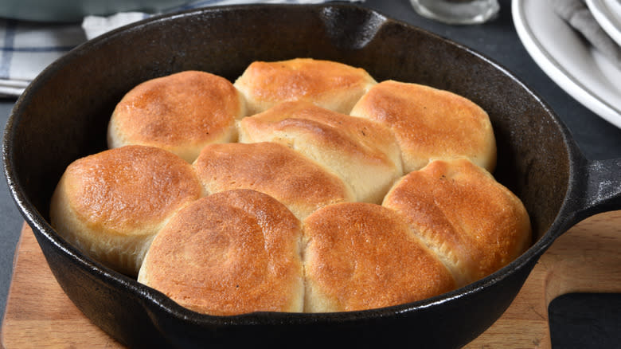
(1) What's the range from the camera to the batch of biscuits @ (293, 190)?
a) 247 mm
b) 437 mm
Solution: b)
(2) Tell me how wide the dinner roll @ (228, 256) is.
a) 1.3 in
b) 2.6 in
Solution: b)
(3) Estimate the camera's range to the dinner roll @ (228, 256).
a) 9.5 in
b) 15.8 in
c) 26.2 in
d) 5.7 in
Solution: b)
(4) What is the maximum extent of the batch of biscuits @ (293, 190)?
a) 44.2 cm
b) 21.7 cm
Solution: b)
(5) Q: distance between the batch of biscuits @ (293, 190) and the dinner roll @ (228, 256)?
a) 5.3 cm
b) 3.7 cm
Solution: a)
